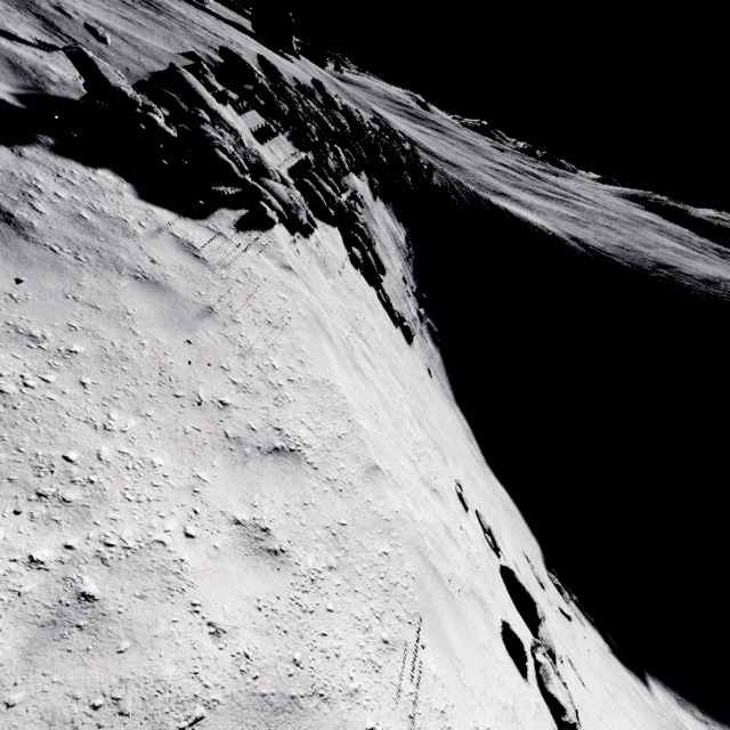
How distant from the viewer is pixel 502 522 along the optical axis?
1747 cm

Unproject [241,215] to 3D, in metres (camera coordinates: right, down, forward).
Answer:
(-2.43, -2.95, 7.18)

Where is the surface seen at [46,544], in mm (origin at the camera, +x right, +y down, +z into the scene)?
(-1900, 1071, 2176)

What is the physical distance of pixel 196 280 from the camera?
498cm

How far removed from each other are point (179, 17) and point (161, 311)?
92.9ft

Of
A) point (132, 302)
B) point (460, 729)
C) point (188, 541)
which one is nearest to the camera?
point (188, 541)

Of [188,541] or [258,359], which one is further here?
[258,359]

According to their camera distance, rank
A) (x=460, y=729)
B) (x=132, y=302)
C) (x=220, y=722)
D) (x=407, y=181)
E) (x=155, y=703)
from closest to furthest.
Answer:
(x=155, y=703) → (x=220, y=722) → (x=460, y=729) → (x=132, y=302) → (x=407, y=181)

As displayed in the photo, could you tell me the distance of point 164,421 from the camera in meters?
3.40

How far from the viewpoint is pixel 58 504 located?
93.0 inches

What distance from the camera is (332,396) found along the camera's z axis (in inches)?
212

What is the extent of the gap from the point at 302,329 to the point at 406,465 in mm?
3143

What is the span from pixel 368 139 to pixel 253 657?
92.6 ft

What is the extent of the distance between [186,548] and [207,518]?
0.31m

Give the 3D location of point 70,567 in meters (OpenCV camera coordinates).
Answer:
(-1.76, 1.21, 2.18)

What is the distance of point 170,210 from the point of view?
5.70 m

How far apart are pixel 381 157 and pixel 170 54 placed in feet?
54.9

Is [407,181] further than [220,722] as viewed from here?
Yes

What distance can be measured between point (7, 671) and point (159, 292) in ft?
11.8

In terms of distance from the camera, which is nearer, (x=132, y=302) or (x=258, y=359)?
(x=132, y=302)

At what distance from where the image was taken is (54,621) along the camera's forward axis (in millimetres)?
1971

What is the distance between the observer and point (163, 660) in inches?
85.7

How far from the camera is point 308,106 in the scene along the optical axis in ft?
58.0
